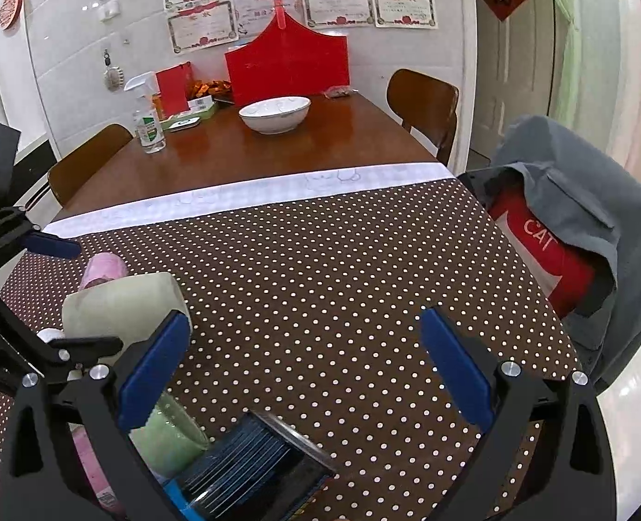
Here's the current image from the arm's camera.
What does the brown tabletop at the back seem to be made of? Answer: Wood
Taking depth into account, what's the distance between the pale green cup @ (123, 306) and the spot at pixel (331, 227) in cm? Answer: 23.8
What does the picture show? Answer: Two black gripper arms with blue pads reach over a table with a brown polka-dot cloth, with pale green and pink items on the left and a white bowl and a red bag farther back.
Estimate how far from the lens the point @ (288, 57) is. I need it in cm. Answer: 75.3
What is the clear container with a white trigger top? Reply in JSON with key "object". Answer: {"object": "spray bottle"}
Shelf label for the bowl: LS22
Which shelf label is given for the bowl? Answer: LS22
Check: the wooden table @ (258, 152) nearer than 32 cm to camera? Answer: No.
The spray bottle @ (147, 122) vs the black-and-blue cup @ (253, 473), which is nearer the lens? Answer: black-and-blue cup
